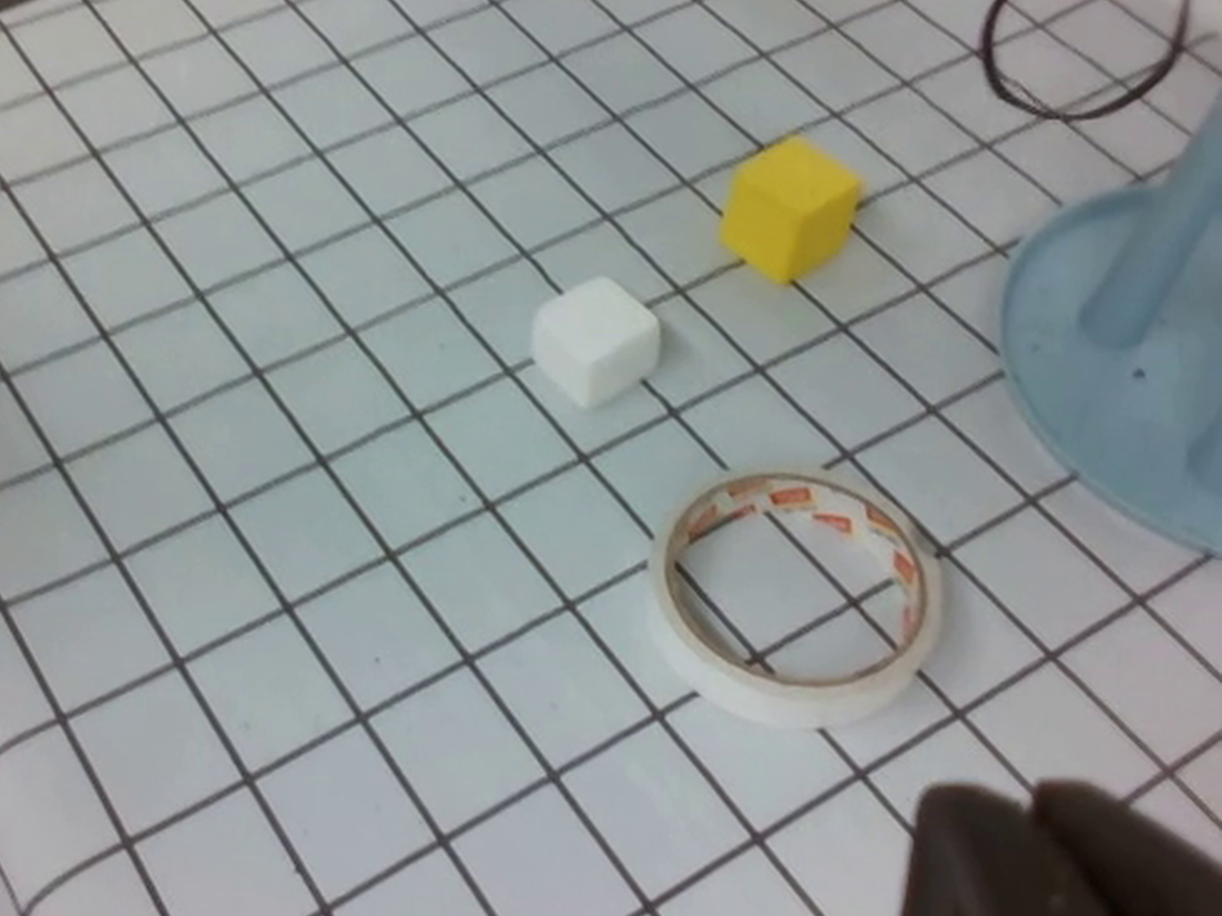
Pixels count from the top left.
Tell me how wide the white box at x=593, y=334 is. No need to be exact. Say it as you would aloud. forty-one millimetres
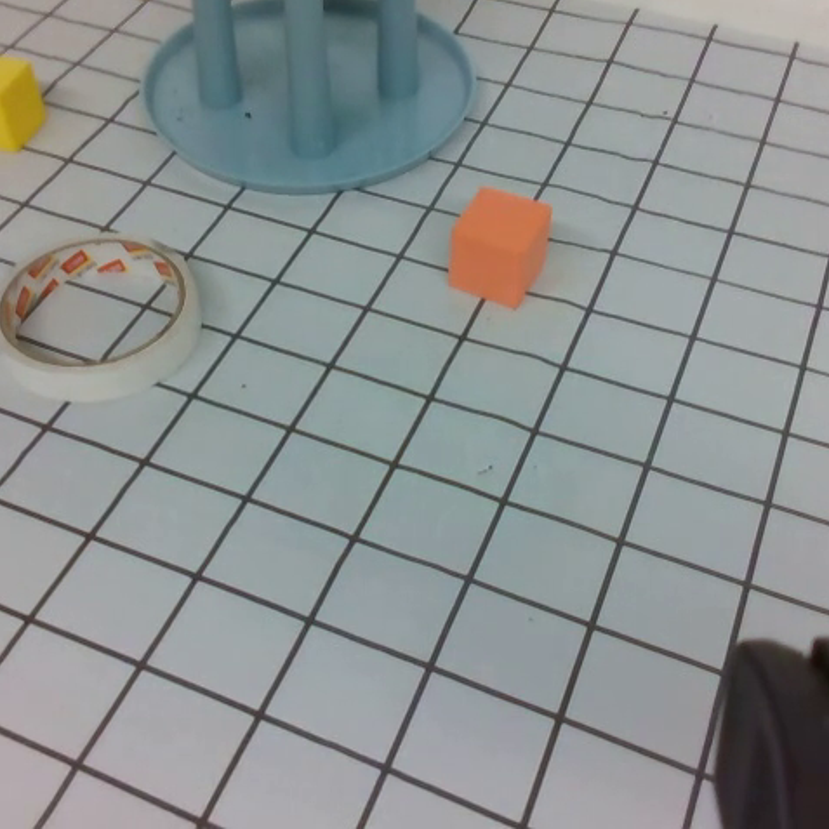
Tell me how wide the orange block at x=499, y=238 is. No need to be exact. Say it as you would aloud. forty-five millimetres
